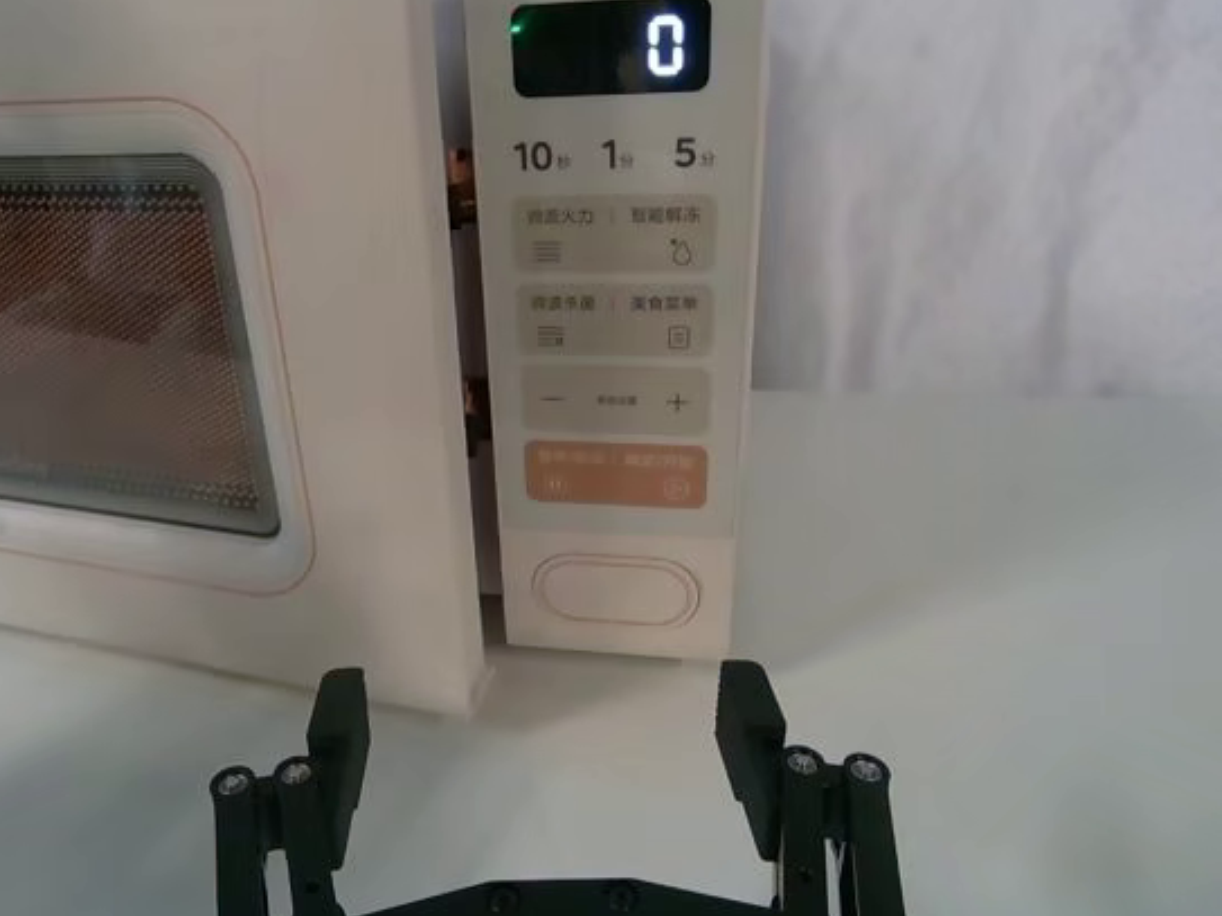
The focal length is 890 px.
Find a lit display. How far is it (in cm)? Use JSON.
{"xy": [608, 52], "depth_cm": 23.5}
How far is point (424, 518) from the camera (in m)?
0.261
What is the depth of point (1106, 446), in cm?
46.4
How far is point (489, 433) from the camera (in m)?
0.296
